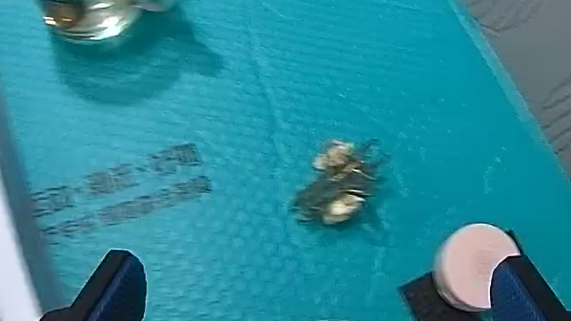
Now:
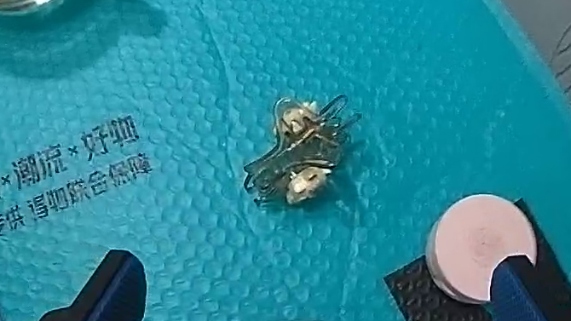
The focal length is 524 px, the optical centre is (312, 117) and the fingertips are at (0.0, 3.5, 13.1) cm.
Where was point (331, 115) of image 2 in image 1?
[366, 154]
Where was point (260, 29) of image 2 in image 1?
[303, 77]
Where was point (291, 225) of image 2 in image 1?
[326, 241]
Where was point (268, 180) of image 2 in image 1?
[314, 204]
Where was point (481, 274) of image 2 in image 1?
[480, 286]
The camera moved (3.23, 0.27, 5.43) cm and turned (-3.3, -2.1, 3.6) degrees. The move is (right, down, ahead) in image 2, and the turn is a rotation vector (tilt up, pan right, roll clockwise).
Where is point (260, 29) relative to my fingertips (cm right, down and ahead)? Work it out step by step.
In image 1: (303, 77)
Lens distortion: small
Corrected for the turn = (303, 77) rotated by (3.3, 2.1, -3.6) degrees = (319, 47)
Disparity in x = 319 − 260 = 59 px
Pixels from centre = 319 − 312 = 7 px
Depth = (focal length × move right − pixels from centre × move ahead) ÷ disparity = (524 × 3.23 − 7 × 5.43) ÷ 59 = (1692.52 − 38.01) ÷ 59 = 1654.51 ÷ 59 = 28.0 cm
Right of the camera = (x − centre x) × depth ÷ focal length = (260 − 312) × 28.0 ÷ 524 = -2.8 cm
Down from the camera = (y − centre y) × depth ÷ focal length = (29 − 117) × 28.0 ÷ 524 = -4.7 cm
Offset = (right, down, depth) − fingertips = (-2.8, -4.7, 28.0) − (0.0, 3.5, 13.1) = (-2.8, -8.2, 14.9) cm
Between the fingers? no
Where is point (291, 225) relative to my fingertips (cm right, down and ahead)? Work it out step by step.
In image 1: (326, 241)
Lens distortion: small
Corrected for the turn = (326, 241) rotated by (3.3, 2.1, -3.6) degrees = (352, 208)
Disparity in x = 352 − 291 = 61 px
Pixels from centre = 352 − 312 = 40 px
Depth = (focal length × move right − pixels from centre × move ahead) ÷ disparity = (524 × 3.23 − 40 × 5.43) ÷ 61 = (1692.52 − 217.2) ÷ 61 = 1475.32 ÷ 61 = 24.2 cm
Right of the camera = (x − centre x) × depth ÷ focal length = (291 − 312) × 24.2 ÷ 524 = -1.0 cm
Down from the camera = (y − centre y) × depth ÷ focal length = (225 − 117) × 24.2 ÷ 524 = 5.0 cm
Offset = (right, down, depth) − fingertips = (-1.0, 5.0, 24.2) − (0.0, 3.5, 13.1) = (-1.0, 1.5, 11.1) cm
Between the fingers? no
